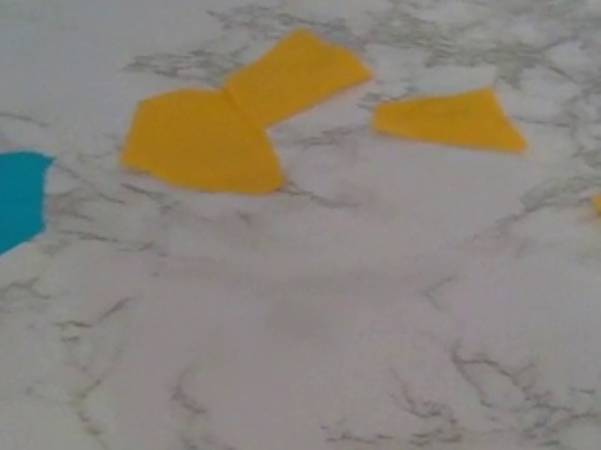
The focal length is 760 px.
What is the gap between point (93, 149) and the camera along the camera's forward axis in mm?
349

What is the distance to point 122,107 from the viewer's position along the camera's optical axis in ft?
1.199

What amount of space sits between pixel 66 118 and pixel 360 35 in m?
0.147

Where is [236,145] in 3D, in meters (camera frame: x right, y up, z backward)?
(-0.028, 0.034, -0.346)

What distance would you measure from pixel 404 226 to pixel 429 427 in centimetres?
8.9

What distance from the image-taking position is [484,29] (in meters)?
0.387

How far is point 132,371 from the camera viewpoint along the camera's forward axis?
0.909ft

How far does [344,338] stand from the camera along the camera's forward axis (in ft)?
0.924

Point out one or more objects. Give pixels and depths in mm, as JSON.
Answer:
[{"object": "paper scraps", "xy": [196, 138], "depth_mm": 350}]

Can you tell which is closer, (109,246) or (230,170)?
(109,246)

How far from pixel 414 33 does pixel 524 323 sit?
17.0 cm

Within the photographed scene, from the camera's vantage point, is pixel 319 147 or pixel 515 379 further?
pixel 319 147

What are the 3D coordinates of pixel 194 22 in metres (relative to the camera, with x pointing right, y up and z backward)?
(-0.054, 0.102, -0.401)

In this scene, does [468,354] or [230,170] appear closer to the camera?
[468,354]

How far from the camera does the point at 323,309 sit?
11.42 inches

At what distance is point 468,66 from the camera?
371 mm

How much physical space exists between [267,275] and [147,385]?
0.210 feet

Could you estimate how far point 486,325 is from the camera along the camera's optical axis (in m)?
0.282
